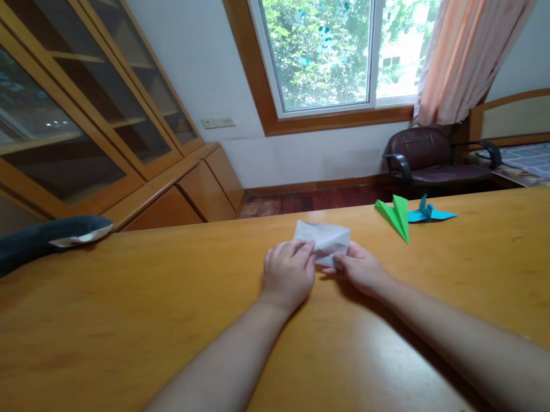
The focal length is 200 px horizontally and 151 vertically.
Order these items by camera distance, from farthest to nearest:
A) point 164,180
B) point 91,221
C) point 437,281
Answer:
point 164,180 → point 91,221 → point 437,281

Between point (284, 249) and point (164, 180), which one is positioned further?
point (164, 180)

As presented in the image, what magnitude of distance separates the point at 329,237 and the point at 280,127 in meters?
1.496

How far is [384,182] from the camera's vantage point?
5.552 ft

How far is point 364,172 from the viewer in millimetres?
1815

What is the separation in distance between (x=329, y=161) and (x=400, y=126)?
0.693m

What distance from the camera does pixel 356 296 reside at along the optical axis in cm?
35.0

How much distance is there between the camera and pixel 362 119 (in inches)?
58.39

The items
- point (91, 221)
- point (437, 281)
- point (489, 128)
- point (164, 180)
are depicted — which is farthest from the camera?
point (489, 128)

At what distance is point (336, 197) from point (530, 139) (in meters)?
1.640

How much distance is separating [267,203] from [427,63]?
1817 millimetres

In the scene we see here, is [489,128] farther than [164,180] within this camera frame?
Yes

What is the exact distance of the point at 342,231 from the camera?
0.357 m

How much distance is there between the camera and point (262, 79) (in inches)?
52.31

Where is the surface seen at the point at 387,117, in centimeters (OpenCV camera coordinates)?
(90.3, -95.2, 147.5)

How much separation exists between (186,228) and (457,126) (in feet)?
6.851

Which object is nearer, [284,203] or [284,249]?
[284,249]

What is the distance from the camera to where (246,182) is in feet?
6.776

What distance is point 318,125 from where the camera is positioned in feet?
5.005

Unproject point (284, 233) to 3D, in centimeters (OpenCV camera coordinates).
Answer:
(2.6, 9.1, 52.2)

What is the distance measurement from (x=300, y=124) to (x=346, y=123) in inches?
14.67

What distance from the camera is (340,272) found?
1.235 ft

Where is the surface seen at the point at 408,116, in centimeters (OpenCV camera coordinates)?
(106.5, -96.3, 143.8)
